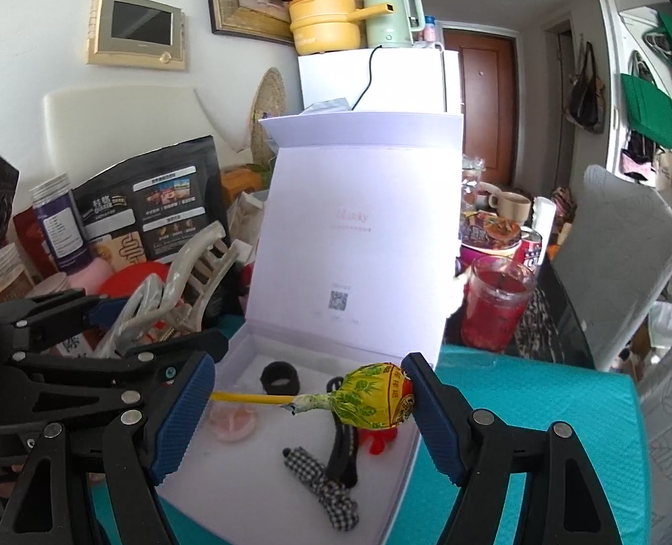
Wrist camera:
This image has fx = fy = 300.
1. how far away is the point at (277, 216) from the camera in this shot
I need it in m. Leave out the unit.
0.342
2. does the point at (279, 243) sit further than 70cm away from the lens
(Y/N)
N.
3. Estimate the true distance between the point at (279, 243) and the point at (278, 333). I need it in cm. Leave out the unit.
10.3
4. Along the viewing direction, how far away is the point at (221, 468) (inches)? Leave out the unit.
9.2
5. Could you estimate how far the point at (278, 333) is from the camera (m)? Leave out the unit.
0.331
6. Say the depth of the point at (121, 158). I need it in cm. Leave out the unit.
37.4
